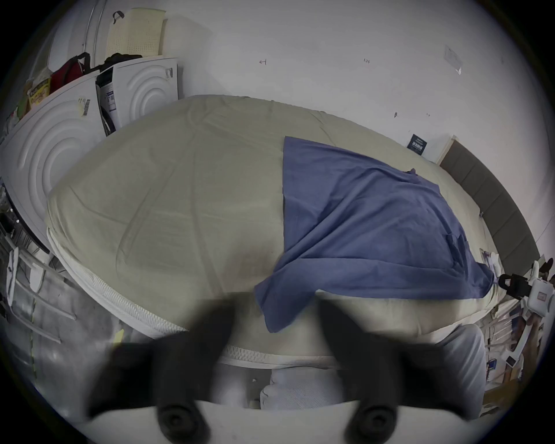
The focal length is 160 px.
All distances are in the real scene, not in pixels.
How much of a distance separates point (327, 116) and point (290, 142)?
0.336 meters

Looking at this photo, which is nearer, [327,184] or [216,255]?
[216,255]

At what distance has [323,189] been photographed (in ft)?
0.785

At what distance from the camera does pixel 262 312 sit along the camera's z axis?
0.445ft

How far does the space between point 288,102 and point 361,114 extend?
437 millimetres

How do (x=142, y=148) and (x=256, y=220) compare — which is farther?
(x=142, y=148)

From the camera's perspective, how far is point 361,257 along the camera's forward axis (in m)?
0.171

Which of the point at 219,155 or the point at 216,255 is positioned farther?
the point at 219,155

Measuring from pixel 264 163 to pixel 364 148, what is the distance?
306 mm

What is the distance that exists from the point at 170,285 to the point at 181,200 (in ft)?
0.383

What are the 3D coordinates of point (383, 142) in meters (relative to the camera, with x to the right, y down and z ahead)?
(0.378, -0.287, 0.464)

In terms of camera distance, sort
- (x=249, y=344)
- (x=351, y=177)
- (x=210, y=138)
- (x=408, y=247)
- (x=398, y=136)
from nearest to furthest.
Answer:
(x=249, y=344)
(x=408, y=247)
(x=351, y=177)
(x=210, y=138)
(x=398, y=136)

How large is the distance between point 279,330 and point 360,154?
15.84 inches

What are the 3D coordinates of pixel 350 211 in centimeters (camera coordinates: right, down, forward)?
(9.9, -1.5, 20.8)

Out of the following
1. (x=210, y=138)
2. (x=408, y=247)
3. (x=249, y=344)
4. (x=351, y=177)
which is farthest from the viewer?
(x=210, y=138)

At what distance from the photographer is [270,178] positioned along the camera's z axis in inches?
9.64

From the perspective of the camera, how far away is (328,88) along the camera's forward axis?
79.4 centimetres

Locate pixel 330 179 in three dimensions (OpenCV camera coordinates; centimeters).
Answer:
(8.8, -7.0, 25.5)

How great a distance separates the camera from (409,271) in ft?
0.531

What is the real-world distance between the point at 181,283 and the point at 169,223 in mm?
81

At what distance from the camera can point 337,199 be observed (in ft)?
0.743

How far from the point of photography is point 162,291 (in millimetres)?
129

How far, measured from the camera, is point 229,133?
32.3cm
